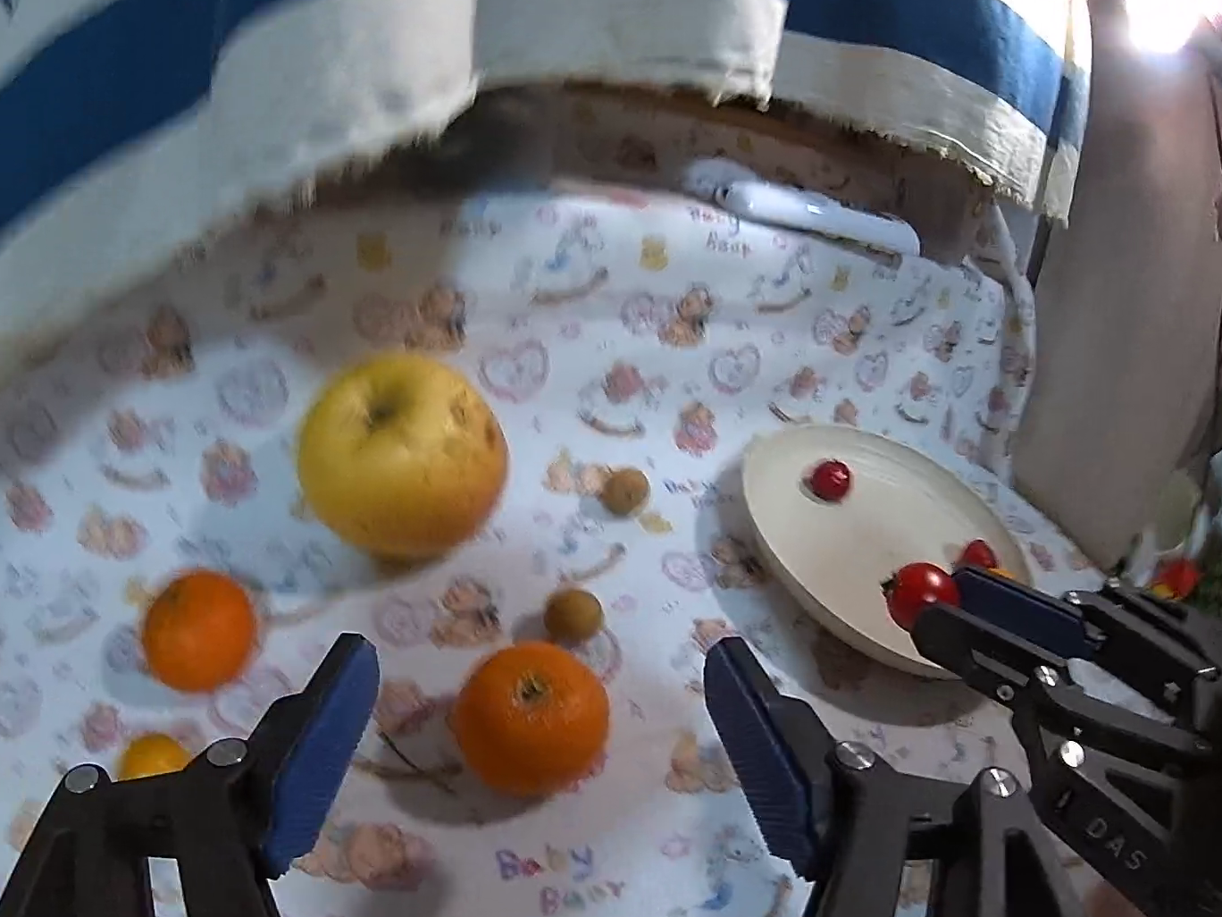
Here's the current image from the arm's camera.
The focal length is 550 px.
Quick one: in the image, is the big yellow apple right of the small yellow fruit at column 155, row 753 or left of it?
right

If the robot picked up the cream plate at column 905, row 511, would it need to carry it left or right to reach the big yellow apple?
left

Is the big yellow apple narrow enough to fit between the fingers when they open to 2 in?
no

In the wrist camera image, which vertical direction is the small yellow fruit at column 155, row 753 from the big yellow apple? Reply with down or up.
down

